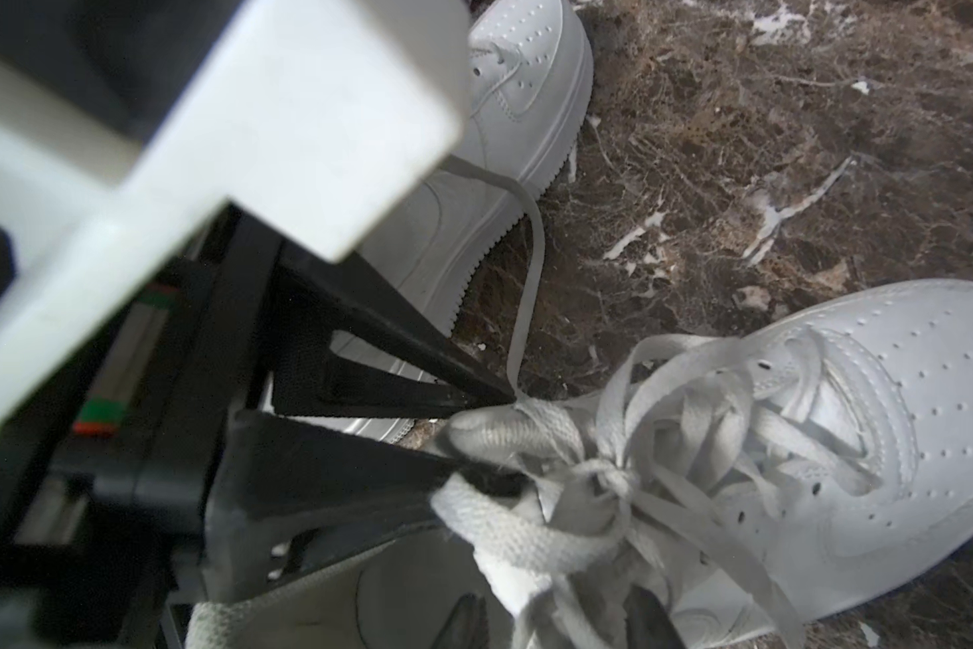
Input: How far is the white sneaker seen at x=809, y=506 from where the fingertips are? A rough figure will do.
Output: 93 millimeters
